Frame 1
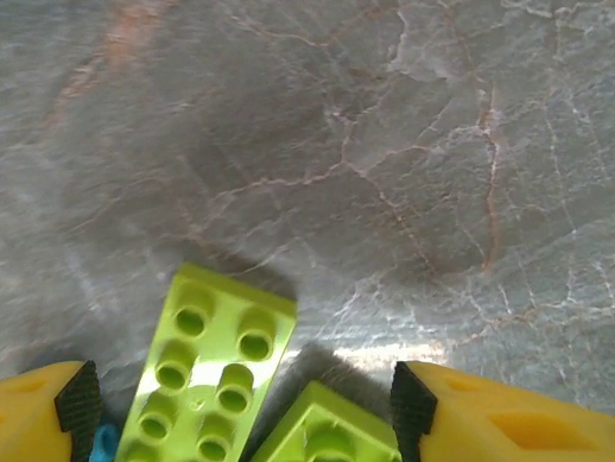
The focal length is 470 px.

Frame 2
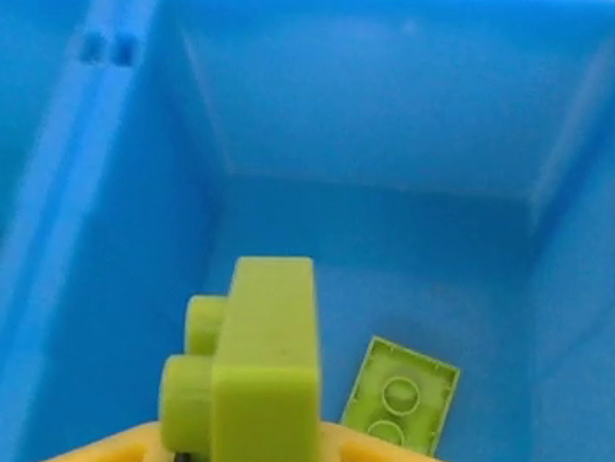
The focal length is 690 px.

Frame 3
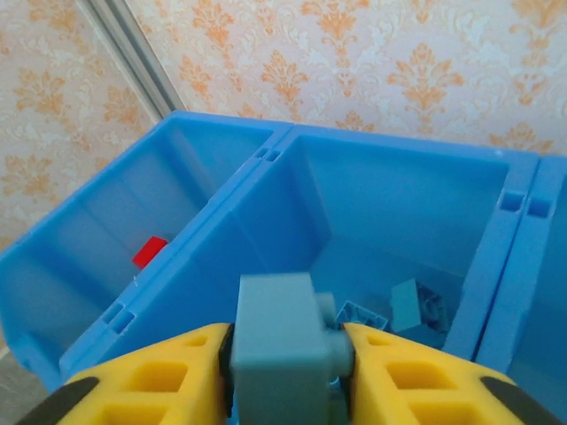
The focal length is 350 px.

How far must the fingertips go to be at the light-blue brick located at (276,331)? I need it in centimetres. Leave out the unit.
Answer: 2.2
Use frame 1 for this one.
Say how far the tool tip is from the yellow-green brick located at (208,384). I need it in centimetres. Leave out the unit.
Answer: 2.7
